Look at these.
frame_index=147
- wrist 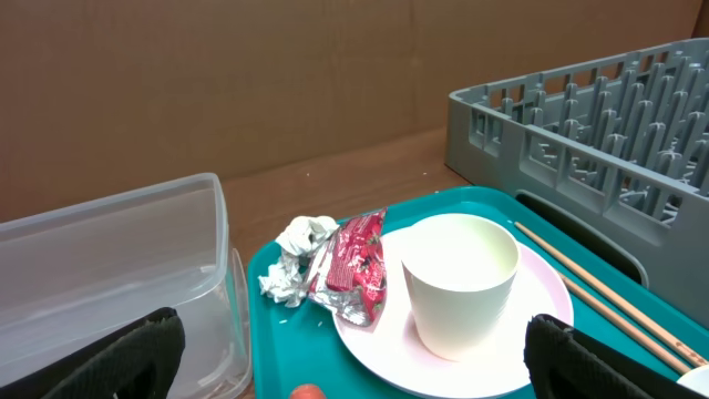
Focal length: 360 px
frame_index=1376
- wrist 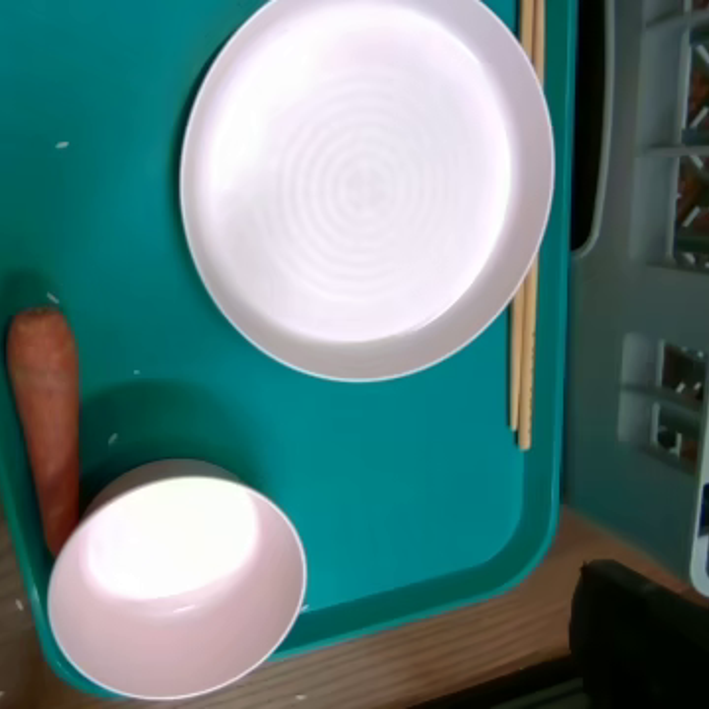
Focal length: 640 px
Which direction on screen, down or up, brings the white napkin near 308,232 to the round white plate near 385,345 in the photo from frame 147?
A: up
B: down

B

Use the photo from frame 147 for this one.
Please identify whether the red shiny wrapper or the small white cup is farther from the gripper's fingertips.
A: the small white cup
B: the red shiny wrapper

B

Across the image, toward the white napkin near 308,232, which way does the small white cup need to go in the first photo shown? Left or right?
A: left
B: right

A

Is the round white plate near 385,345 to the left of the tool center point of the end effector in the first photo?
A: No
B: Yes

A

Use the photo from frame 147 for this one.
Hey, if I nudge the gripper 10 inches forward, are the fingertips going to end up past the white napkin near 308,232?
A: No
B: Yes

B

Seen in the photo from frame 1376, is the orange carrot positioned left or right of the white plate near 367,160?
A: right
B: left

B

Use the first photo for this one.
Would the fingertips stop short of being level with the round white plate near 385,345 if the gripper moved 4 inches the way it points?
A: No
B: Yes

B

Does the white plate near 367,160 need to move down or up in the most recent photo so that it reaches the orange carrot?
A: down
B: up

A

